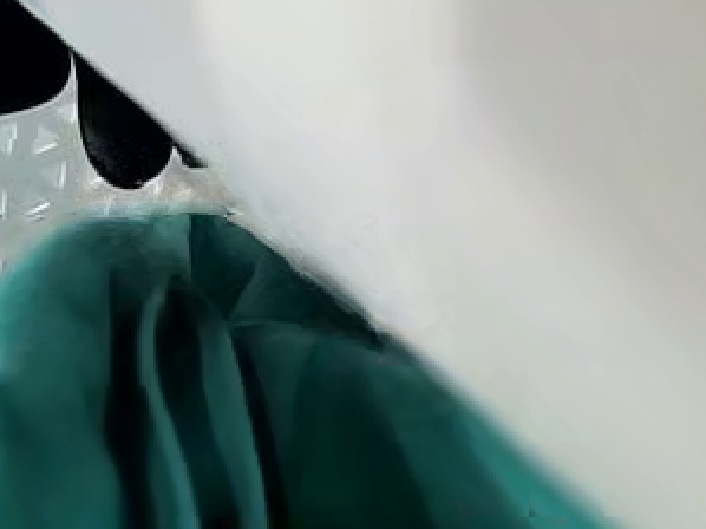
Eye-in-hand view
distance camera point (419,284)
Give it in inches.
About 2.4 inches.
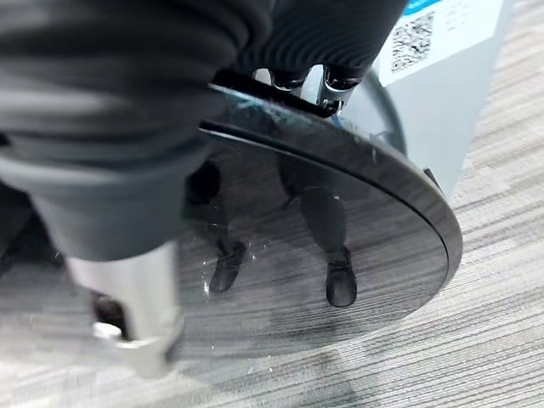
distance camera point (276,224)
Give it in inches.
About 4.8 inches.
